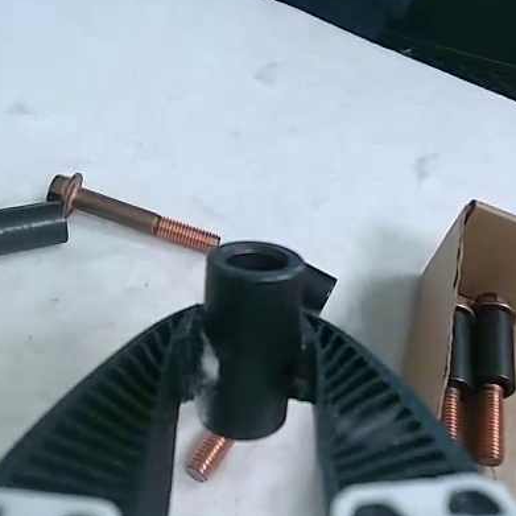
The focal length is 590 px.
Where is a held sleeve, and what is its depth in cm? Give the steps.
Position in the image: (256, 304)
Opposite edges: (209, 338), (301, 344)
Apparent span = sqrt((301 - 209)^2 + (344 - 338)^2) = 92 px
Physical span: about 2.0 cm
Distance = focal length * physical span / apparent span = 590 * 2.0 / 92 = 12.8 cm
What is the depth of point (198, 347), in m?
0.127
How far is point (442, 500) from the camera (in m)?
0.078
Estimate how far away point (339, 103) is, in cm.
38.2
